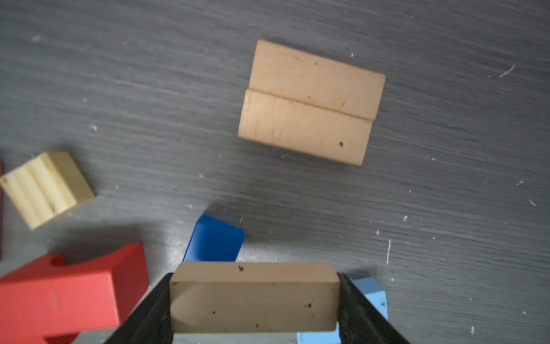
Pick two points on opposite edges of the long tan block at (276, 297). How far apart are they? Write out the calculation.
Actual size ≈ 6.7 cm
Opposite edges: (170, 297), (338, 297)
Apparent size = 338 - 170 = 168 px
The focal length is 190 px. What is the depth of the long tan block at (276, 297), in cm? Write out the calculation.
Depth = focal length * actual size / apparent size = 190 * 6.7 / 168 = 7.6 cm
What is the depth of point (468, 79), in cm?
12.0
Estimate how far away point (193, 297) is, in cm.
7.6
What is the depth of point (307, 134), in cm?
10.5
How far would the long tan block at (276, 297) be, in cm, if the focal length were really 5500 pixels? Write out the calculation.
Depth = focal length * actual size / apparent size = 5500 * 6.7 / 168 = 219.3 cm
